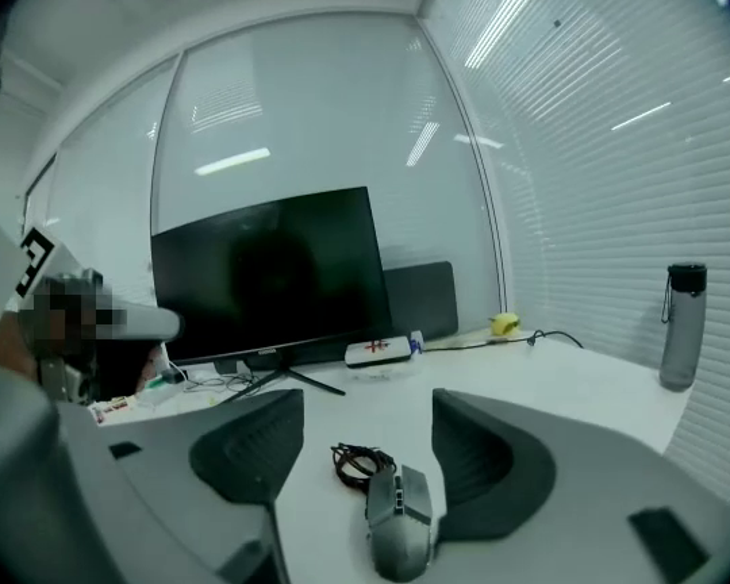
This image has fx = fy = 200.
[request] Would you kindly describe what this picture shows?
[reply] A gripper reaches over a white desk towards a grey computer mouse with a coiled cable, with a dark monitor, a bottle, a small yellow object and glass partitions beyond.
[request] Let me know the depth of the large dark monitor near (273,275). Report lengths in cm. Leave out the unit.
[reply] 45.4
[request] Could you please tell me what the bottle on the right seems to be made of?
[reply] The bottle seems to be made of translucent plastic.
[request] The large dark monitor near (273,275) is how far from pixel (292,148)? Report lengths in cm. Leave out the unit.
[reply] 46.2
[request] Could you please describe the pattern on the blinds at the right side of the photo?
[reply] The blinds have a pattern of thin, closely spaced horizontal lines.
